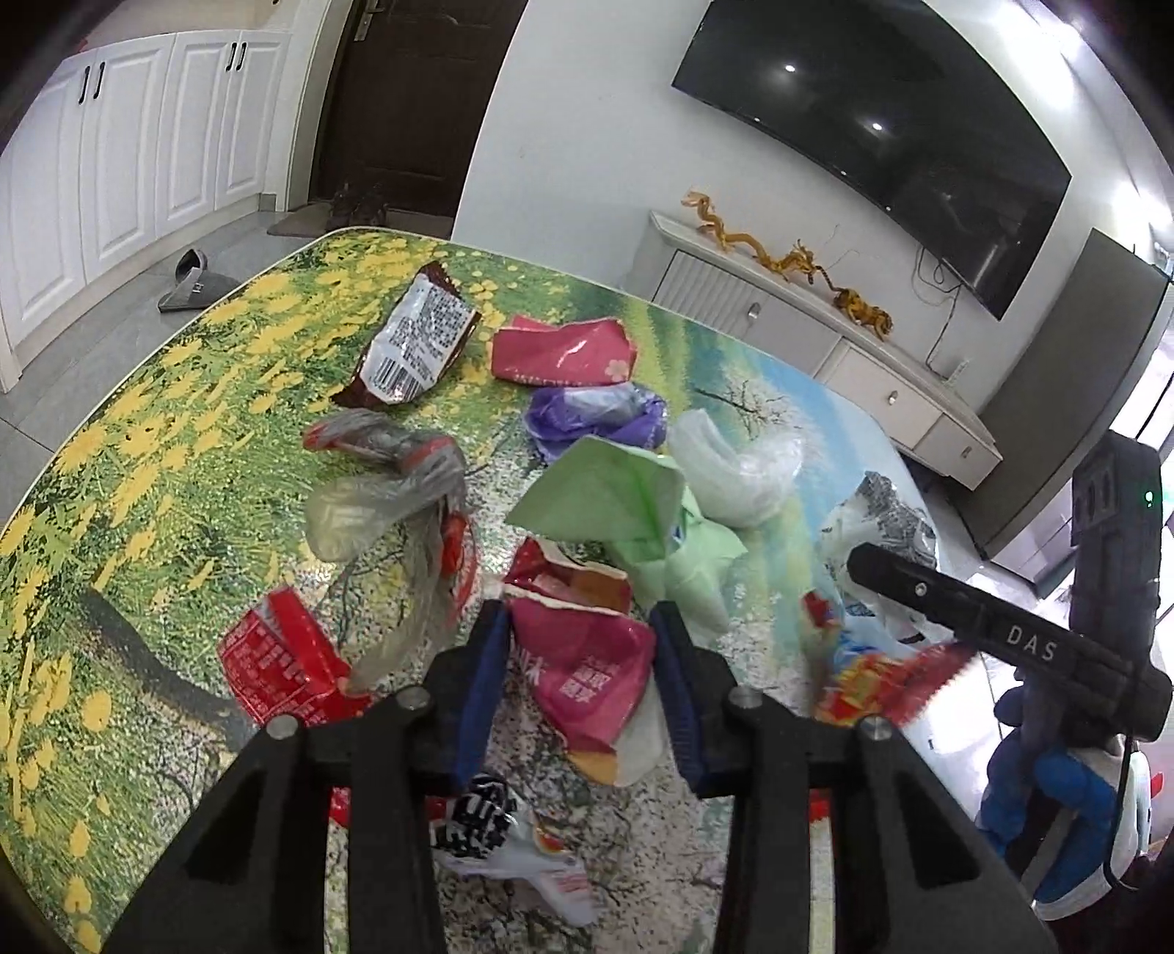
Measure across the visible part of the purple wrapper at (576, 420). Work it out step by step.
Physical size: about 6.4 cm
Opposite edges: (526, 427), (666, 409)
Size in the image = sqrt((666 - 526)^2 + (427 - 409)^2) = 141 px
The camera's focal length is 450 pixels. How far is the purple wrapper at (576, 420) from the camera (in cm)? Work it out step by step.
Distance = focal length * physical size / size in the image = 450 * 6.4 / 141 = 20.4 cm
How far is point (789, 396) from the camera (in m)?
0.350
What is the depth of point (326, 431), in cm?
14.8
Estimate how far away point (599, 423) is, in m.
0.200
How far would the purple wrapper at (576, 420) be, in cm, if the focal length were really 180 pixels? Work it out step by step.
Distance = focal length * physical size / size in the image = 180 * 6.4 / 141 = 8.2 cm
